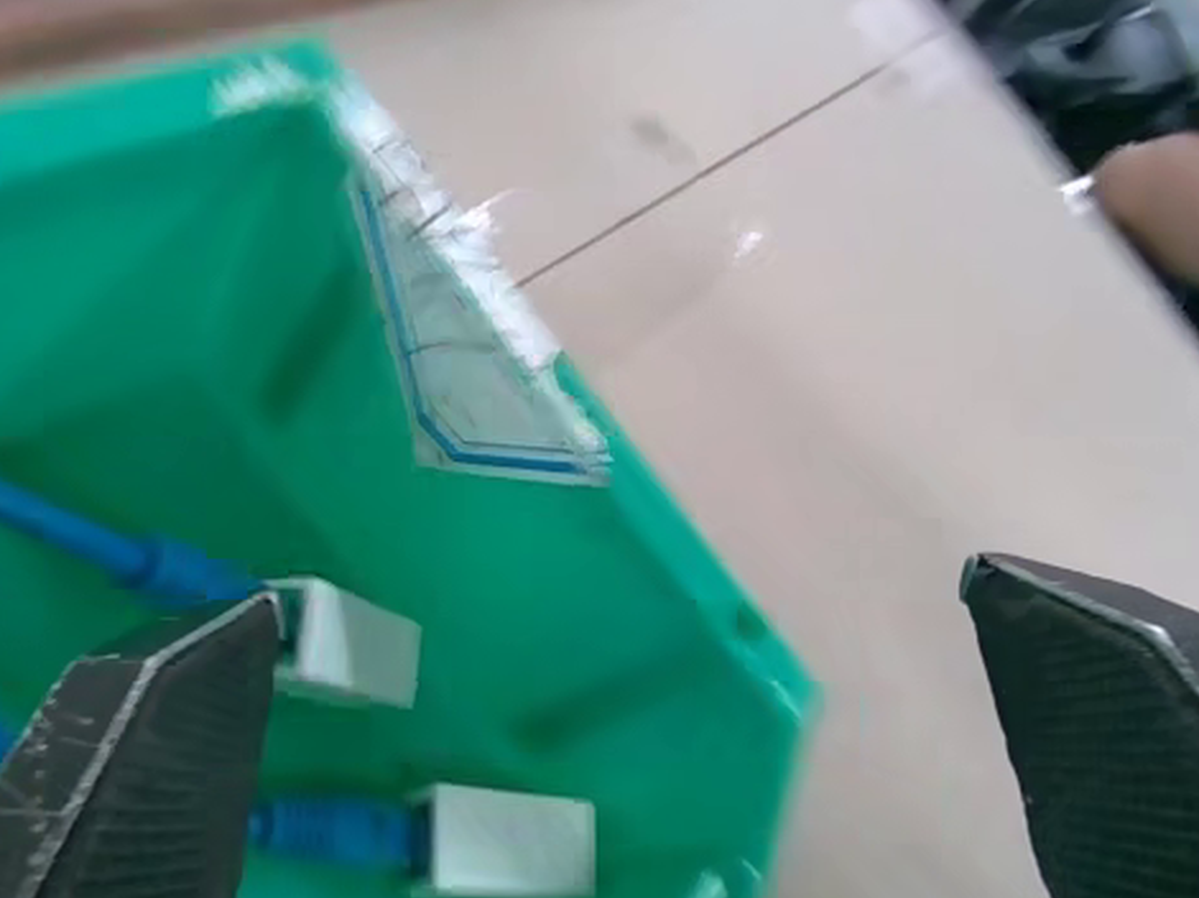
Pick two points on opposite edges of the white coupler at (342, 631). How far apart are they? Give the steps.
Actual size ≈ 2.0 cm
Edge pixels: (335, 699), (346, 593)
Apparent size = √((346 − 335)² + (699 − 593)²) = 107 px
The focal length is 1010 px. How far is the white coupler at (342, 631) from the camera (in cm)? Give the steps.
Depth = focal length × actual size ÷ apparent size = 1010 × 2.0 ÷ 107 = 18.9 cm
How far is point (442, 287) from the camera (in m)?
0.17
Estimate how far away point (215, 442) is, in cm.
20.8
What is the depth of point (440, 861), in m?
0.18
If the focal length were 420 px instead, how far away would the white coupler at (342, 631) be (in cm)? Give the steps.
Depth = focal length × actual size ÷ apparent size = 420 × 2.0 ÷ 107 = 7.9 cm
